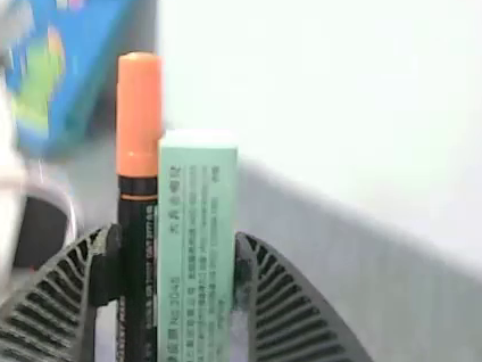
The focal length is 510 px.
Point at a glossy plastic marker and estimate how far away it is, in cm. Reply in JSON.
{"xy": [139, 70], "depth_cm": 11.7}
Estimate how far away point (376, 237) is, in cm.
50.5
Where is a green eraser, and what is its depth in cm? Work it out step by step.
Pixel: (197, 175)
Edge pixels: (158, 274), (231, 276)
Span in pixels = sqrt((231 - 158)**2 + (276 - 274)**2) = 73 px
Physical span ~ 1.7 cm
Distance from the camera = focal length * physical span / span in pixels = 510 * 1.7 / 73 = 11.9 cm
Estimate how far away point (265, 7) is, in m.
0.55
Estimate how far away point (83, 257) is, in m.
0.12
